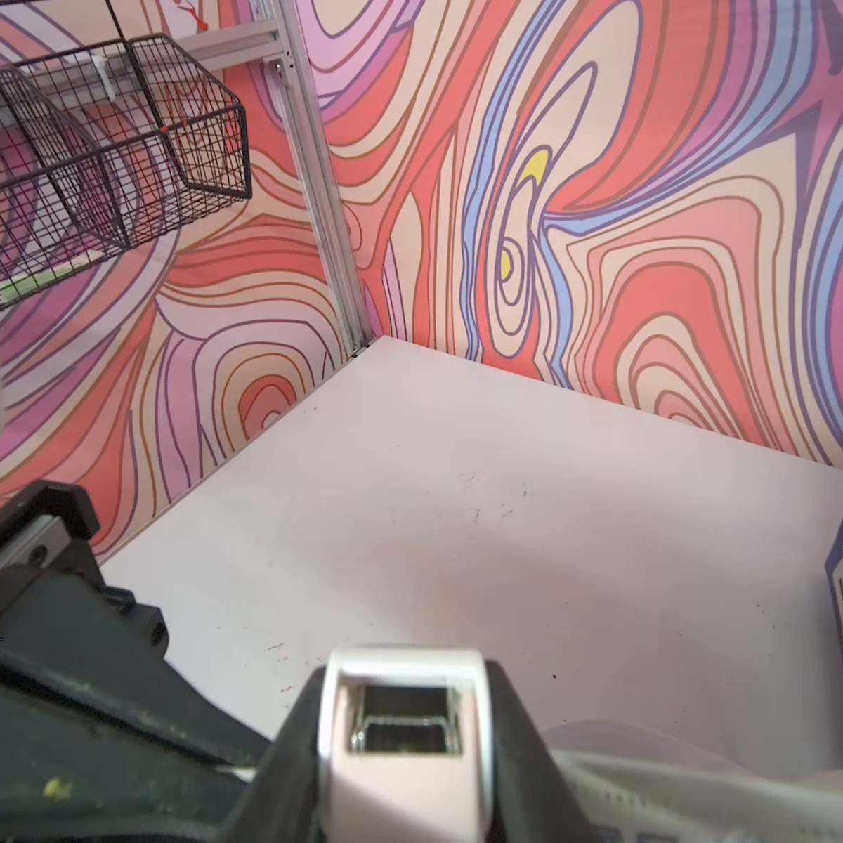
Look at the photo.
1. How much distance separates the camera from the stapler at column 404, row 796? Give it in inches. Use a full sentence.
The z-distance from the camera to the stapler at column 404, row 796 is 3.0 in.
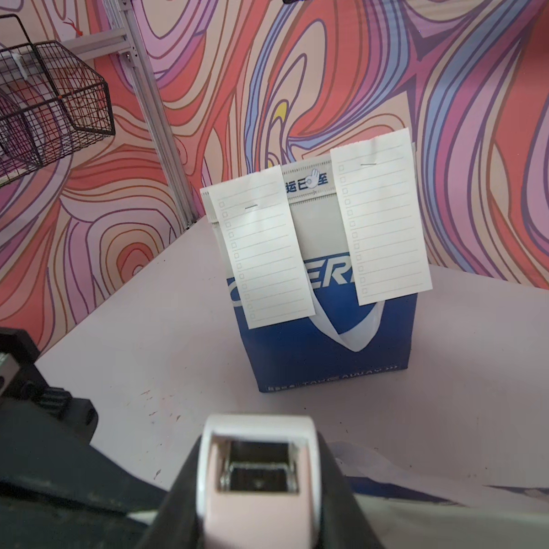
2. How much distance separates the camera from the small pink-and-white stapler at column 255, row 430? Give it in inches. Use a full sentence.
The z-distance from the camera to the small pink-and-white stapler at column 255, row 430 is 2.9 in.
